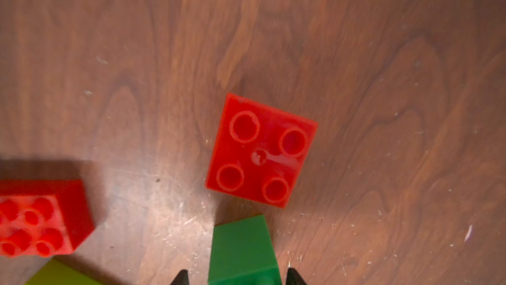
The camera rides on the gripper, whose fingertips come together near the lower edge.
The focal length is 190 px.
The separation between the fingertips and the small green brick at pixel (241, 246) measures 0.015m.
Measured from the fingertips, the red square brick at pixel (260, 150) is 0.063m away.
